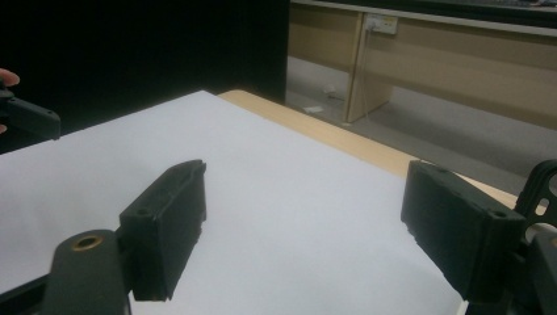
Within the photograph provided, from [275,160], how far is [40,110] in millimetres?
272

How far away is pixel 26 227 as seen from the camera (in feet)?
1.021

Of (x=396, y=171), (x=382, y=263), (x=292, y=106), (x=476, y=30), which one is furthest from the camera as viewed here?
(x=292, y=106)

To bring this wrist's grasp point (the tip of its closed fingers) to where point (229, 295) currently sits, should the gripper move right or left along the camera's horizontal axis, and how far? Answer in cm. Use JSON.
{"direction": "left", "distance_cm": 5.2}

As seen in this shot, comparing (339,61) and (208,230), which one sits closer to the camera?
(208,230)

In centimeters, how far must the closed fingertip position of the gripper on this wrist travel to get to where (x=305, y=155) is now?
32.2

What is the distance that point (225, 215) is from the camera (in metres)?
0.329

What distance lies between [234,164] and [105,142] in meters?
0.222

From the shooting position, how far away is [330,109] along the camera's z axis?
2069 millimetres

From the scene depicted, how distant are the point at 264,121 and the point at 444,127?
1770mm

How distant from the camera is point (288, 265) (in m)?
0.275

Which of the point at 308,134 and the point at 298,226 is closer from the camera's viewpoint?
the point at 298,226

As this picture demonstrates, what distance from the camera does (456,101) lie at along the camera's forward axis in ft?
4.693

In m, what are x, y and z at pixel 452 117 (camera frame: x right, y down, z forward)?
(1.224, -0.285, 1.997)

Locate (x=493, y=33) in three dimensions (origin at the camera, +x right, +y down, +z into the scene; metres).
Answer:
(0.919, -0.533, 1.213)

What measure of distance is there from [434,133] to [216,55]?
1.407 metres

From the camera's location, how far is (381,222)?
323 millimetres

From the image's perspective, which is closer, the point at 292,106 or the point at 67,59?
the point at 67,59

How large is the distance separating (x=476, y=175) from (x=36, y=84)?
188.0cm

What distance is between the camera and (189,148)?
44.3 centimetres

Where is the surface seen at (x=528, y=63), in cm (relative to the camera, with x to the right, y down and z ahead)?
(104.6, -39.5, 118.6)

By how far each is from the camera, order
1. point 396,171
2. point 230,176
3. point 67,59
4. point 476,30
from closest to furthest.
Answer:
point 230,176 < point 396,171 < point 67,59 < point 476,30

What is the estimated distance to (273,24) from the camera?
1380 millimetres

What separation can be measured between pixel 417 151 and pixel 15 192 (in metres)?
1.709

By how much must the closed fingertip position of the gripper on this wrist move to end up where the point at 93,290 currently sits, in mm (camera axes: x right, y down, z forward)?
(-40, 16, -65)

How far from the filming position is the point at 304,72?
8.159ft

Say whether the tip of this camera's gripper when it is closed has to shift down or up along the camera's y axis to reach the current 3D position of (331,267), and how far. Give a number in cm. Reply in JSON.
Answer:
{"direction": "down", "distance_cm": 9.9}
